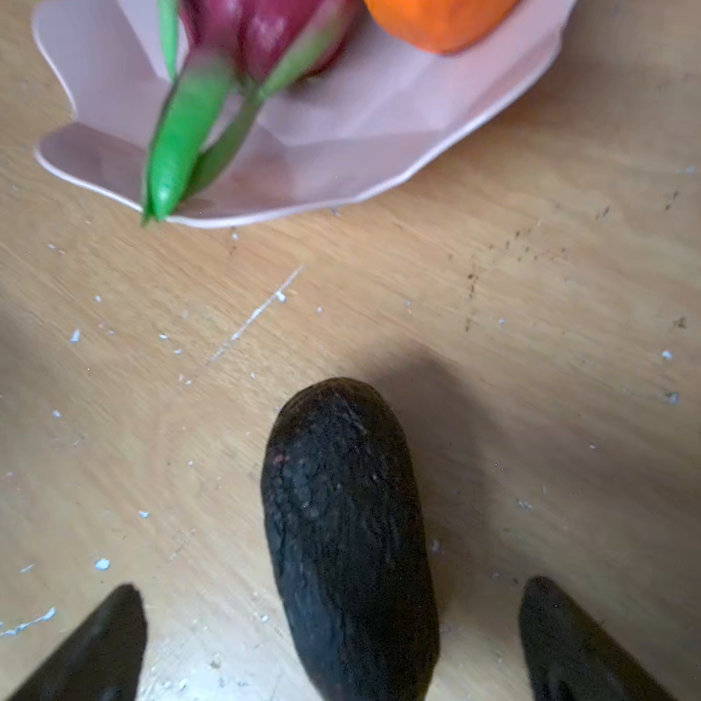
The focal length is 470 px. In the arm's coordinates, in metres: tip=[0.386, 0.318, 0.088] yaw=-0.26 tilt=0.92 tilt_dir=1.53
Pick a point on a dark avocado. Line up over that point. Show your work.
Dark avocado: at (339, 486)
Going straight down, the gripper lands at: (357, 598)
Error right in the picture ~ -0.003 m
Error up in the picture ~ 0.027 m
Picture right, in the arm's axes = (cos(yaw), sin(yaw)) = (cos(-0.26), sin(-0.26)) = (0.966, -0.257)
Picture up, in the arm's axes = (-sin(yaw), cos(yaw)) = (0.257, 0.966)
Move = error right * picture right + error up * picture up = -0.003 * (0.966, -0.257) + 0.027 * (0.257, 0.966) = (0.004, 0.027) m
Goal = tip + move = (0.386, 0.318) + (0.004, 0.027) = (0.390, 0.345) m
Length of the move = sqrt(0.004**2 + 0.027**2) = 0.027 m
Lined up already (within 0.02 m)? 0.027 >= 0.02, so no
